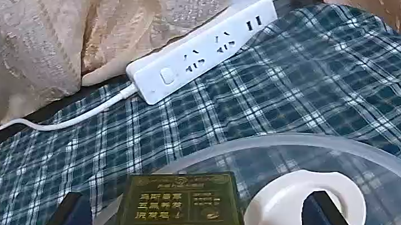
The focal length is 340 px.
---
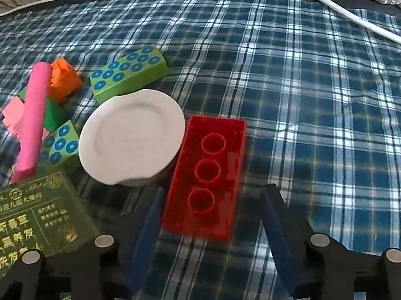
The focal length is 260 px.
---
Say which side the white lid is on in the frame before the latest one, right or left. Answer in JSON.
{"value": "right"}

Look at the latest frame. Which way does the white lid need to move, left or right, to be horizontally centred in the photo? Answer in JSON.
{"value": "right"}

